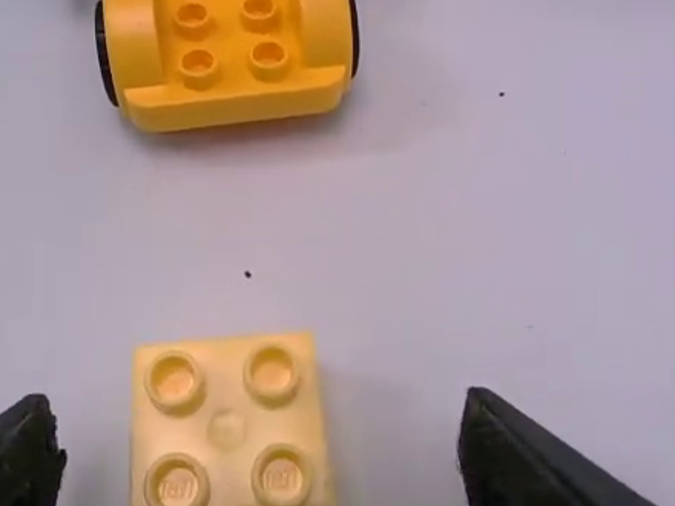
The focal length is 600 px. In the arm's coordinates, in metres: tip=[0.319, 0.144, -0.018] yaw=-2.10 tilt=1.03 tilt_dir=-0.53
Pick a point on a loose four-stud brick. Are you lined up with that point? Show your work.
Loose four-stud brick: pixel (232, 445)
Spot straight below the gripper: (259, 428)
Offset right in the picture ≈ -0.004 m
Offset up in the picture ≈ -0.003 m
Picture right, in the arm's axes = (cos(yaw), sin(yaw)) = (cos(-2.10), sin(-2.10)) = (-0.505, -0.863)
Picture up, in the arm's axes = (-sin(yaw), cos(yaw)) = (0.863, -0.505)
Move = offset right × picture right + offset up × picture up = -0.004 × (-0.505, -0.863) + (-0.003) × (0.863, -0.505) = (-0.001, 0.005) m
New position = tip + move = (0.319, 0.144) + (-0.001, 0.005) = (0.318, 0.149) m
Distance to move = √((-0.001)² + 0.005²) = 0.005 m
Lined up (within 0.02 m)? 0.005 < 0.02, so yes
